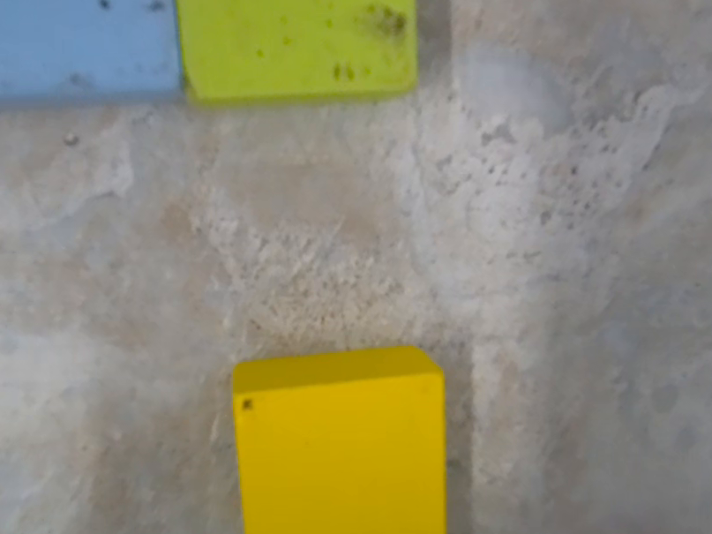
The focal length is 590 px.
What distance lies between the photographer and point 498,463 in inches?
4.27

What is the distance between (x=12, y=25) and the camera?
0.232 ft

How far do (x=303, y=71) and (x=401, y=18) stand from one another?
0.56 inches

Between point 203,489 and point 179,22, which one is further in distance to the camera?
point 203,489

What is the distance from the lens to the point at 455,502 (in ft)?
0.352

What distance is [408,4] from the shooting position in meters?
0.078

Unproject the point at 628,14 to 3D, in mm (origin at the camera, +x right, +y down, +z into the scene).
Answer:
(45, -38, 100)

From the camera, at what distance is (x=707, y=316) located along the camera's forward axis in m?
0.113

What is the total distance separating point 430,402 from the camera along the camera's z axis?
0.086 metres

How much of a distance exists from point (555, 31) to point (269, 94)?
0.051 metres

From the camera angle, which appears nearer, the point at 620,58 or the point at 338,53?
the point at 338,53

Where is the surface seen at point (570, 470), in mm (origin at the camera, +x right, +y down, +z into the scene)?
(41, 37, 112)

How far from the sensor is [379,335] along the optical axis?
0.324ft

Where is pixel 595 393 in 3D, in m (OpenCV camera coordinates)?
(0.045, 0.022, 0.110)

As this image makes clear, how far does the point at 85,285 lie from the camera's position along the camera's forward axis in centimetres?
8.9

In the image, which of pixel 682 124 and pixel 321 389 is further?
pixel 682 124

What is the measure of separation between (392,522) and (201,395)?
3.5 cm

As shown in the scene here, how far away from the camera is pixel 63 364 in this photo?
0.090m

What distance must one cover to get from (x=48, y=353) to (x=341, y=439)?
4.6cm

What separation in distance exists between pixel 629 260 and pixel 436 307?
3.7 centimetres
